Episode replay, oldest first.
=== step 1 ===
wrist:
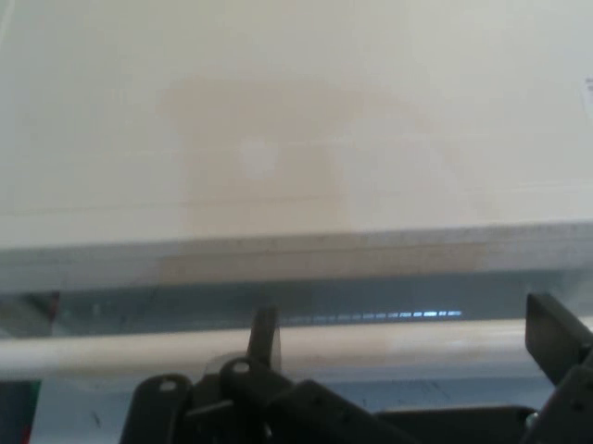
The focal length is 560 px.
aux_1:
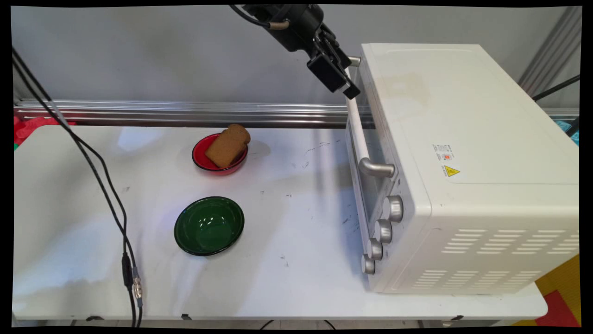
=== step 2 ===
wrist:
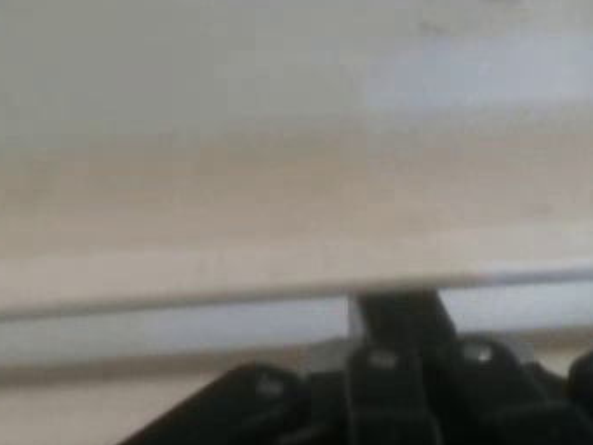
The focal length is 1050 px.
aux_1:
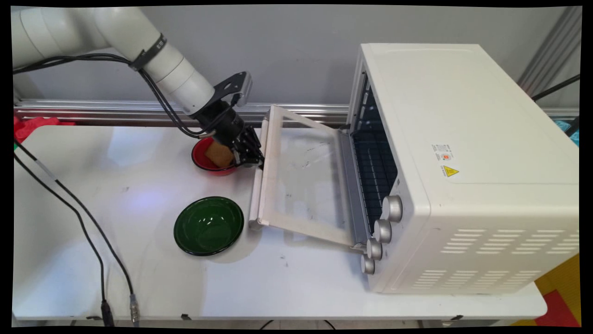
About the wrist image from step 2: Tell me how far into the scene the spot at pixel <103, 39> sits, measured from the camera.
The spot at pixel <103, 39> sits 328 millimetres from the camera.
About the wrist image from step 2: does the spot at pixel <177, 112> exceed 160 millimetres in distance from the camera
yep
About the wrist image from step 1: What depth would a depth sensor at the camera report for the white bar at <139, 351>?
Relative to the camera, the white bar at <139, 351> sits at a depth of 270 millimetres.
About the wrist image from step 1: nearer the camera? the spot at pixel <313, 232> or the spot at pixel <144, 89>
Measured from the camera, the closer of the spot at pixel <313, 232> and the spot at pixel <144, 89> is the spot at pixel <313, 232>.
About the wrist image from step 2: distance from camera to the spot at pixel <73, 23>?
Seen from the camera, the spot at pixel <73, 23> lies at a depth of 328 millimetres.
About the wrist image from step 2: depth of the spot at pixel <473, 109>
The spot at pixel <473, 109> appears at a camera distance of 336 millimetres.
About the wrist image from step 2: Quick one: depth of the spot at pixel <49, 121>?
The spot at pixel <49, 121> lies at roughly 323 millimetres from the camera.
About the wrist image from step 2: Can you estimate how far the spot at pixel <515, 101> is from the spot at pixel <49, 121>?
Measured in 3D, the distance from the spot at pixel <49, 121> to the spot at pixel <515, 101> is 147 millimetres.
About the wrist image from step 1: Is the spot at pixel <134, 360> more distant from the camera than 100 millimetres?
yep
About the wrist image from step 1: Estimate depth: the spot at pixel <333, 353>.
By my estimate, the spot at pixel <333, 353> is 265 millimetres from the camera.
